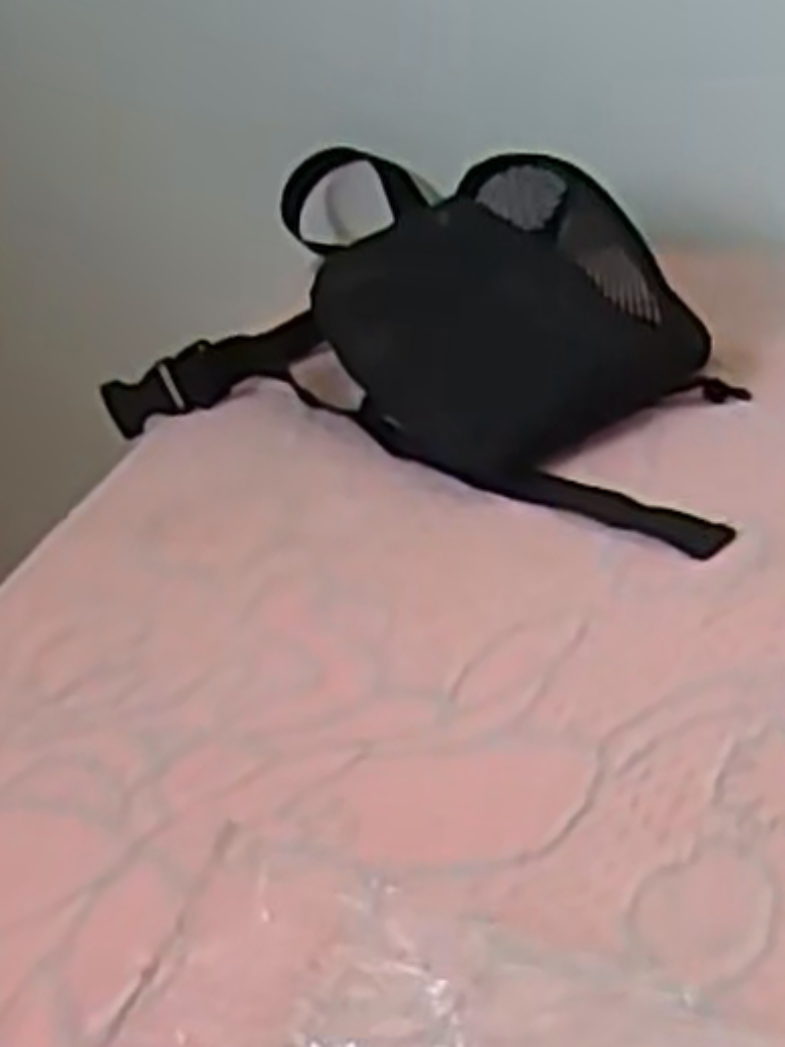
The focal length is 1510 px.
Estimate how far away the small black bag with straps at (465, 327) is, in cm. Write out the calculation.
Opposite edges: (104, 401), (736, 535)
Physical span ≈ 32.4 cm
Span in the image = √((736 − 104)² + (535 − 401)²) = 646 px
Distance from the camera = focal length × physical span ÷ span in the image = 1510 × 32.4 ÷ 646 = 75.7 cm
